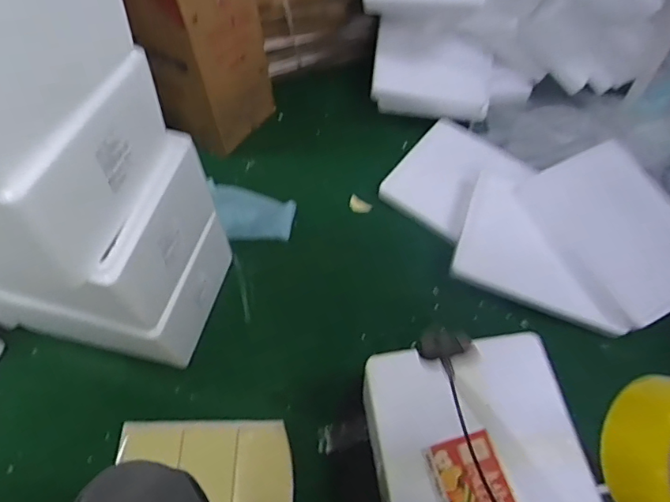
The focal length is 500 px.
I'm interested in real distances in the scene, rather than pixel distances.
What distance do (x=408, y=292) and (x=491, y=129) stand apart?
0.530 metres

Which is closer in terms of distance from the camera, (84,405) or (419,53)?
(84,405)

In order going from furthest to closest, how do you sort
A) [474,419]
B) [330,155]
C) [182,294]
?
[330,155] → [182,294] → [474,419]

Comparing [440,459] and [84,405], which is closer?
[440,459]

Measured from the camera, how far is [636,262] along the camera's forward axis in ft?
3.560

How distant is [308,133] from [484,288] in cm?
57.4

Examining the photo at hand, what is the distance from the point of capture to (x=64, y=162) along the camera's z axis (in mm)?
529

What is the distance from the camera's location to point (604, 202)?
108.8 centimetres

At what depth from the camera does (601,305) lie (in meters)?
0.965

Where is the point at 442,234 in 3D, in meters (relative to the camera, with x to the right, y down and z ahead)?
(0.231, -0.035, 1.060)

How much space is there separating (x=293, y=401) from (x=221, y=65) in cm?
68.5

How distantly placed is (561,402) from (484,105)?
0.769 metres

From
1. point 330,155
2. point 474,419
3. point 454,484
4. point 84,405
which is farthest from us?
point 330,155

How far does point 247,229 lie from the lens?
42.96 inches

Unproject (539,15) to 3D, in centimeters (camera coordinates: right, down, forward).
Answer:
(48.0, -55.5, 116.7)

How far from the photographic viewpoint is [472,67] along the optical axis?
1.193m

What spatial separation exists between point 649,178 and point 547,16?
446 millimetres

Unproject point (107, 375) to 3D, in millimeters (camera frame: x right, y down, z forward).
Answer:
(-441, 241, 957)

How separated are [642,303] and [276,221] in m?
0.838

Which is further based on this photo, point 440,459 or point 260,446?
point 260,446

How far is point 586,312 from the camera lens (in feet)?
3.261

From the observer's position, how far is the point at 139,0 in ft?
3.020

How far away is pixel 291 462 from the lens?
0.845 m
